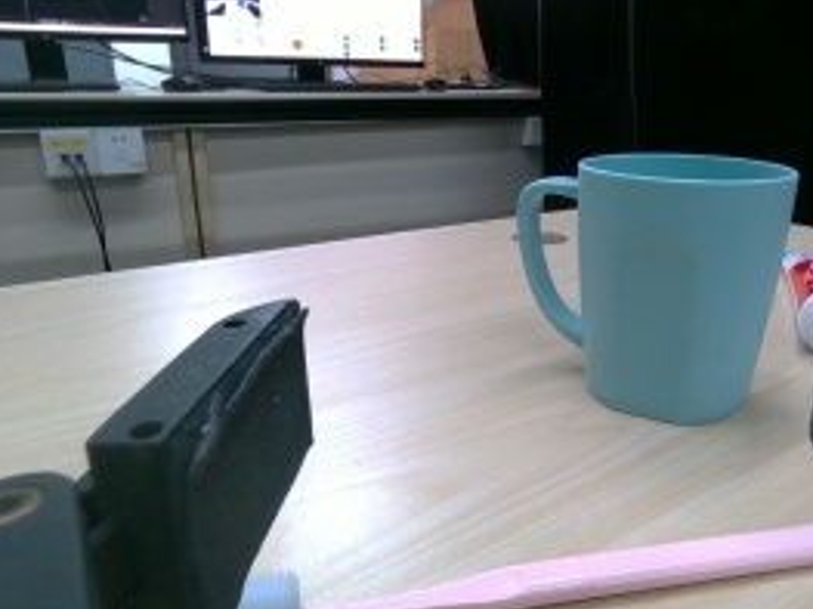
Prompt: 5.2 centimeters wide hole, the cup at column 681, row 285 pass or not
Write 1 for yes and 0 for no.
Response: 0

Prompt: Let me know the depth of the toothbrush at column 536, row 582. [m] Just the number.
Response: 0.181

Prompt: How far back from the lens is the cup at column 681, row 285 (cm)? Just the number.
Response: 25.1

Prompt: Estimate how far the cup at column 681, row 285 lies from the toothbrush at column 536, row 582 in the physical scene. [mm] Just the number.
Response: 122

